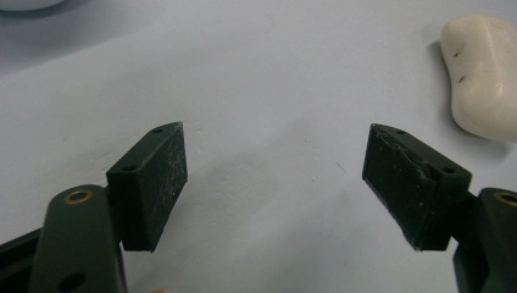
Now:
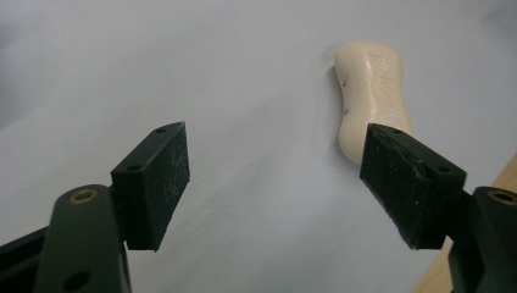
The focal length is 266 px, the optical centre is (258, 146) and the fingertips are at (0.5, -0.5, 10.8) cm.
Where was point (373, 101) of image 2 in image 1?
[500, 67]
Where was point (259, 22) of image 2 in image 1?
out of view
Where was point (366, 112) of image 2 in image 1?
[492, 78]
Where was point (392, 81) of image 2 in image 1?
[516, 51]
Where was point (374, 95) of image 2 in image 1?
[500, 62]
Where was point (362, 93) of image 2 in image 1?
[484, 59]
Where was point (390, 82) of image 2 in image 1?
[514, 51]
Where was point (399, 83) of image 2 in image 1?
out of view
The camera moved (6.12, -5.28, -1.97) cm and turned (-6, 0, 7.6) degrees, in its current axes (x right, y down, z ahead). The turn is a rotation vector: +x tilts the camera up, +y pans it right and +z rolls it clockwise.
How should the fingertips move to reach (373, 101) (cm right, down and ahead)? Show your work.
In image 1: (500, 67)
Lens distortion: small
With the camera's turn undone = (500, 67) rotated by (6, 0, -7.6) degrees = (496, 2)
Parallax in x = 496 - 373 = 123 px
Pixels from centre = 496 - 258 = 238 px
Depth = (focal length · move right - pixels from centre · move ahead) / parallax = (266 · 6.12 - 238 · (-1.97)) / 123 = (1627.92 - (-468.86)) / 123 = 2096.78 / 123 = 17.0 cm
Right of the camera = (x - centre x) · depth / focal length = (373 - 258) · 17.0 / 266 = 7.3 cm
Down from the camera = (y - centre y) · depth / focal length = (101 - 146) · 17.0 / 266 = -2.9 cm
From the fingertips = (right, down, depth) - fingertips = (7.3, -2.9, 17.0) - (0.5, -0.5, 10.8) = (6.8, -2.4, 6.2) cm
Between the fingers? no
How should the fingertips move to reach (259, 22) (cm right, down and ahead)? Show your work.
In image 1: out of view, so can't triangulate
Depth by eye ≈ 21.1 cm
Right of the camera = (x - centre x) · depth / focal length = (259 - 258) · 21.1 / 266 = 0.1 cm
Down from the camera = (y - centre y) · depth / focal length = (22 - 146) · 21.1 / 266 = -9.8 cm
From the fingertips = (right, down, depth) - fingertips = (0.1, -9.8, 21.1) - (0.5, -0.5, 10.8) = (-0.4, -9.3, 10.3) cm
Between the fingers? no
